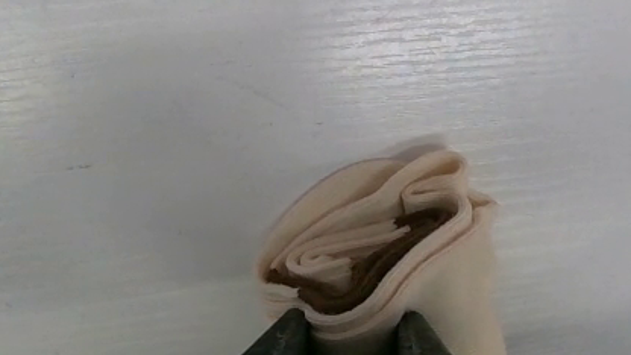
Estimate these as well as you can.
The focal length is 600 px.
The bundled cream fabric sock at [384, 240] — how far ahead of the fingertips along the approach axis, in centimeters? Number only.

1.8

